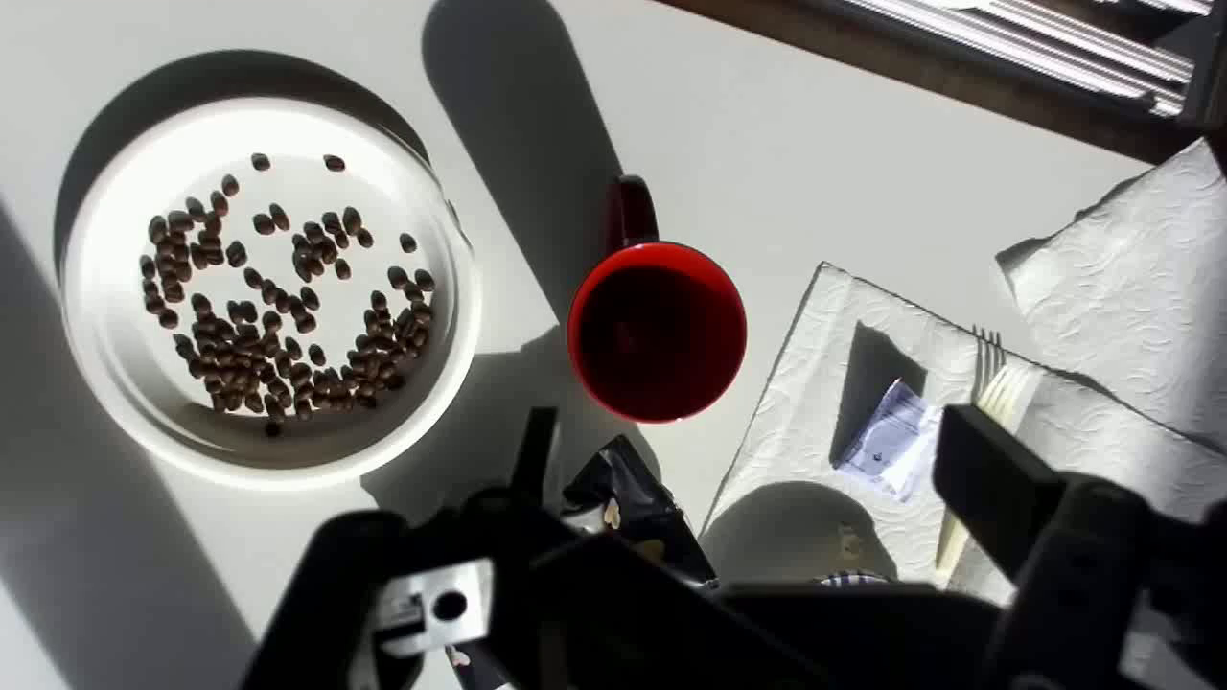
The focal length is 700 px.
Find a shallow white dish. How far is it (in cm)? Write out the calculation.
Pixel: (197, 147)
Edge pixels: (86, 381), (451, 208)
Size in pixels = √((451 - 86)² + (381 - 208)²) = 404 px
True size ≈ 22.3 cm
Distance = focal length × true size / size in pixels = 700 × 22.3 / 404 = 38.6 cm
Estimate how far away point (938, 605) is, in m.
0.093
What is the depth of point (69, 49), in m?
0.393
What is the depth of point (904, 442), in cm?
45.9
